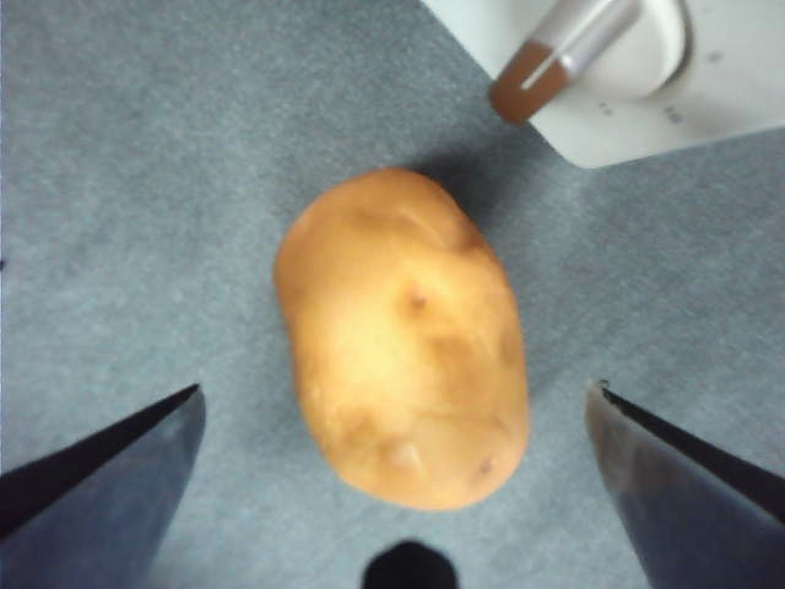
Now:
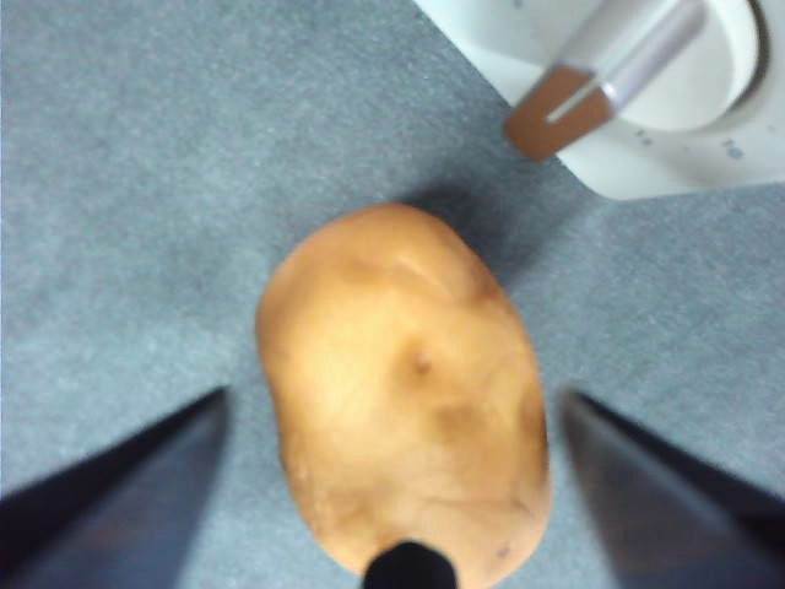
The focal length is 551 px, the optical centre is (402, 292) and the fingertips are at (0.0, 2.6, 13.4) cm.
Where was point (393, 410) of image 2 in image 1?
[394, 337]
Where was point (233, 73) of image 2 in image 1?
[253, 54]
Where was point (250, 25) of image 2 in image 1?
[269, 12]
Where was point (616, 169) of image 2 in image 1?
[585, 138]
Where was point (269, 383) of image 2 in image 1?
[285, 323]
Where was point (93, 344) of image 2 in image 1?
[125, 293]
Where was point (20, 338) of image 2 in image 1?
[59, 287]
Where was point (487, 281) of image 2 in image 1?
[474, 233]
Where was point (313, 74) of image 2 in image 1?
[324, 56]
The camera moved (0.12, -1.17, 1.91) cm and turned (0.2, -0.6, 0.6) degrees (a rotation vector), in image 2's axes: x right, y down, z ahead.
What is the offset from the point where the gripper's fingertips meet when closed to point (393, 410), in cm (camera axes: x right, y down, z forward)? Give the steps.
Match in image 1: (394, 337)
Lens distortion: small
Without the rotation = (394, 337) rotated by (-0.2, 0.6, -0.6) degrees = (400, 339)
Shift in y = 339 - 410 = -71 px
Pixels from centre = 339 - 292 = 47 px
Depth = (focal length * move down - pixels from centre * move ahead) / shift = (551 * (-1.17) - 47 * 1.91) / (-71) = (-644.67 - 89.77) / (-71) = -734.44 / (-71) = 10.3 cm
Right of the camera = (x - centre x) * depth / focal length = (393 - 402) * 10.3 / 551 = -0.2 cm
Down from the camera = (y - centre y) * depth / focal length = (410 - 292) * 10.3 / 551 = 2.2 cm
From the fingertips = (right, down, depth) - fingertips = (-0.2, 2.2, 10.3) - (0.0, 2.6, 13.4) = (-0.2, -0.4, -3.1) cm
Would closing now pinch that exact spot? maybe
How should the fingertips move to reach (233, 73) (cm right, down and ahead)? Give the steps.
Match in image 1: (253, 54)
Lens distortion: small
Without the rotation = (253, 54) rotated by (-0.2, 0.6, -0.6) degrees = (257, 58)
Shift in x = 257 - 233 = 24 px
Pixels from centre = 257 - 402 = -145 px
Depth = (focal length * move right - pixels from centre * move ahead) / shift = (551 * 0.12 - (-145) * 1.91) / 24 = (66.12 - (-276.95)) / 24 = 343.07 / 24 = 14.3 cm
Right of the camera = (x - centre x) * depth / focal length = (233 - 402) * 14.3 / 551 = -4.4 cm
Down from the camera = (y - centre y) * depth / focal length = (73 - 292) * 14.3 / 551 = -5.7 cm
From the fingertips = (right, down, depth) - fingertips = (-4.4, -5.7, 14.3) - (0.0, 2.6, 13.4) = (-4.4, -8.3, 0.9) cm
Would closing now pinch that exact spot? no
